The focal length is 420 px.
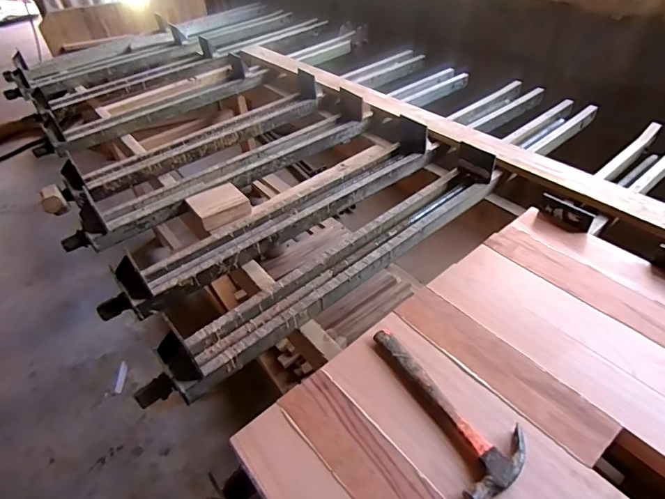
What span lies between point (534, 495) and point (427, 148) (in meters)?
0.934

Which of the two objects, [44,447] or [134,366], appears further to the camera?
[134,366]

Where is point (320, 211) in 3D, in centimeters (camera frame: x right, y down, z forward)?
(-3.2, -10.1, 112.5)

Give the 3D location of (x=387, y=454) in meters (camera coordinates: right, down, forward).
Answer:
(0.080, 0.300, 0.619)

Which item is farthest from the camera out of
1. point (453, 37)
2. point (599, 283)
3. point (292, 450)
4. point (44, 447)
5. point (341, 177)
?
point (453, 37)

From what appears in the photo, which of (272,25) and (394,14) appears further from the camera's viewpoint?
(272,25)

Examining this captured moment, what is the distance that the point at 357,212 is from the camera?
225.5 cm

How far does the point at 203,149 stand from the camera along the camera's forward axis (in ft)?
4.784

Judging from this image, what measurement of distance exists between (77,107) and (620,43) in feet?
6.996

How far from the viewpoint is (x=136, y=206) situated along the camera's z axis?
1246 mm

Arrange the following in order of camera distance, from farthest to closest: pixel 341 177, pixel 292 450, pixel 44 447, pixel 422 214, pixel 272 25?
1. pixel 272 25
2. pixel 44 447
3. pixel 341 177
4. pixel 422 214
5. pixel 292 450

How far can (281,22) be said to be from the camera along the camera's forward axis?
7.901ft

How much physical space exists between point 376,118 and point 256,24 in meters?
1.389

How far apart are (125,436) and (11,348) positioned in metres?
0.928

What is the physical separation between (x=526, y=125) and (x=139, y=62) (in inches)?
78.23

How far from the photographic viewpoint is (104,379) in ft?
5.910

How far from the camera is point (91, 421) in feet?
5.424

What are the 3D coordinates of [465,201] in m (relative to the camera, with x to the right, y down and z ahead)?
(0.342, -0.123, 1.093)

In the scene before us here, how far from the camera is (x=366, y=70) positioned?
1.710 m

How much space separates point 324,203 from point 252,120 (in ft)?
1.971

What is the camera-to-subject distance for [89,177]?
141.4 cm

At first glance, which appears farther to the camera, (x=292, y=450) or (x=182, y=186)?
(x=182, y=186)

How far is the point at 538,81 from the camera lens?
1.602 m
